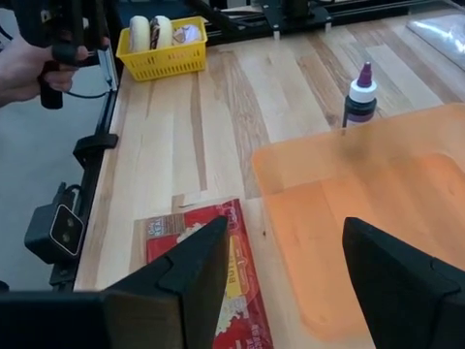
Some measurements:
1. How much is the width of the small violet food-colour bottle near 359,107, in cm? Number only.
2.7
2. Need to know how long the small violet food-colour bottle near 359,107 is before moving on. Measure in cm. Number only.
6.7
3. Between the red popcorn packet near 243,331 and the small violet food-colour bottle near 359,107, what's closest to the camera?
red popcorn packet
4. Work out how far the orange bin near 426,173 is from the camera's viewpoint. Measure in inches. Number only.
14.7
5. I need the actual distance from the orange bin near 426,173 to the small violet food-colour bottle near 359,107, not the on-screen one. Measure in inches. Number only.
4.6
